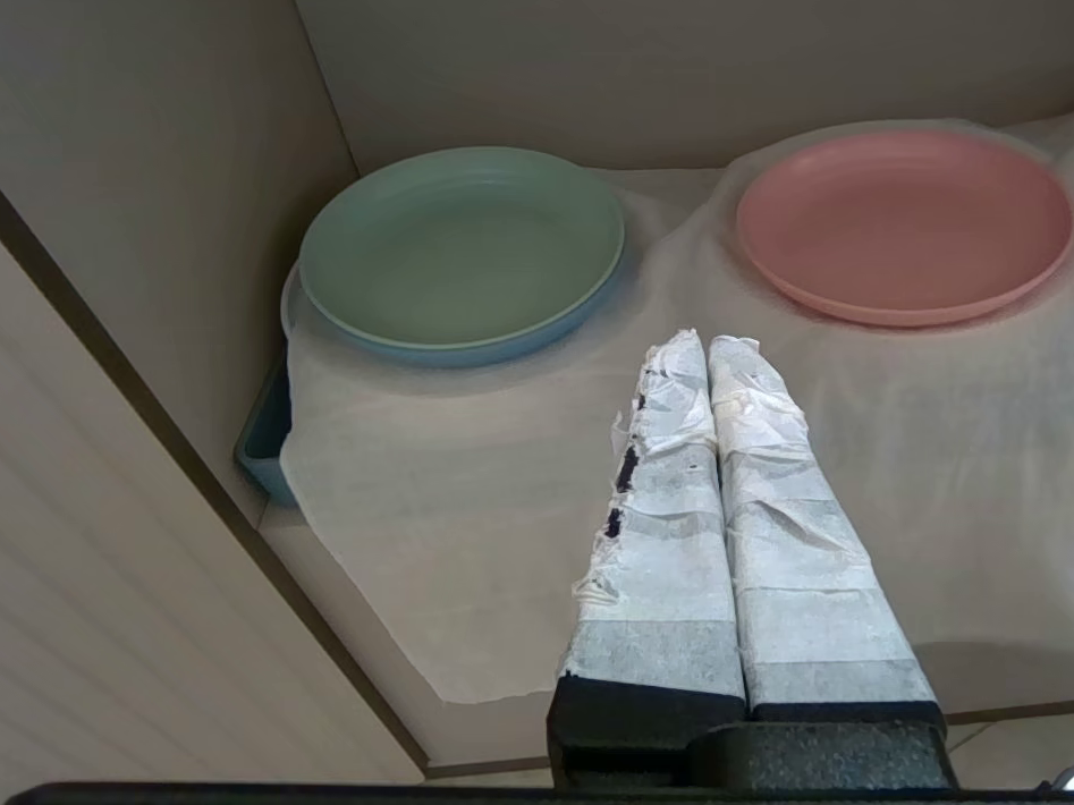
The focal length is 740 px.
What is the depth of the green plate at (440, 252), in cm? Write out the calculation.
Physical size: about 19.5 cm
Edges: (301, 282), (620, 215)
Size in pixels = sqrt((620 - 301)^2 + (282 - 215)^2) = 326 px
Distance from the camera = focal length * physical size / size in pixels = 740 * 19.5 / 326 = 44.3 cm
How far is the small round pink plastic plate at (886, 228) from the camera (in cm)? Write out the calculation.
Physical size: about 19.7 cm
Edges: (738, 228), (1072, 228)
Size in pixels = 1072 - 738 = 334 px
Distance from the camera = focal length * physical size / size in pixels = 740 * 19.7 / 334 = 43.6 cm
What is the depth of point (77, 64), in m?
0.313
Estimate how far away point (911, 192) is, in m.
0.492
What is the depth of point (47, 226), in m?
0.290
